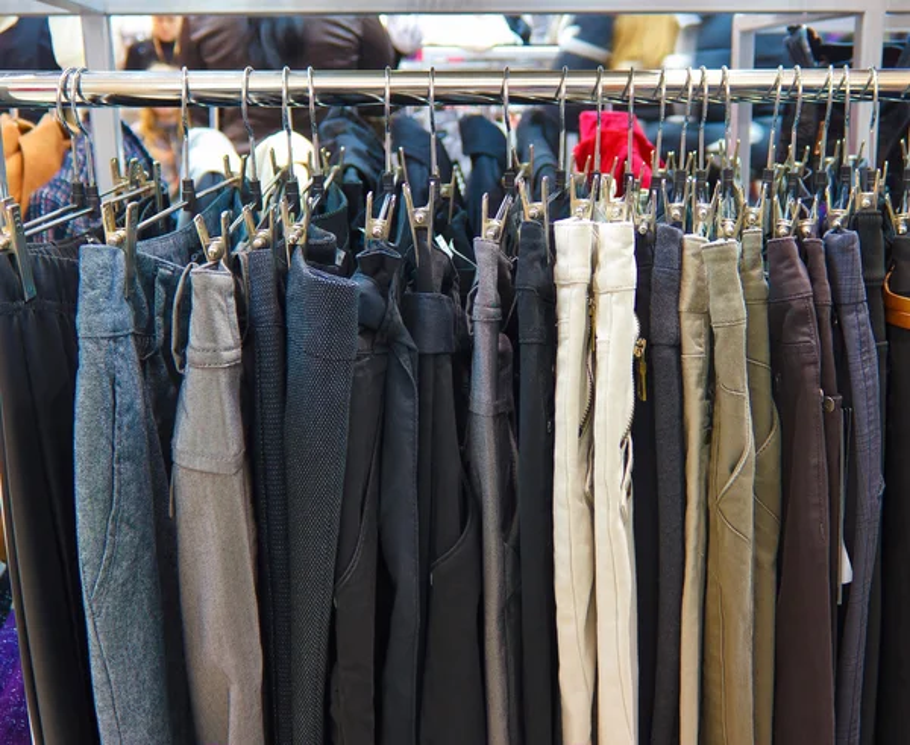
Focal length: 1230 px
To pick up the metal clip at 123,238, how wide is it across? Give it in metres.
0.022
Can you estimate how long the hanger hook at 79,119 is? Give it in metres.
0.088
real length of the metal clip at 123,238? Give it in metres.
0.063
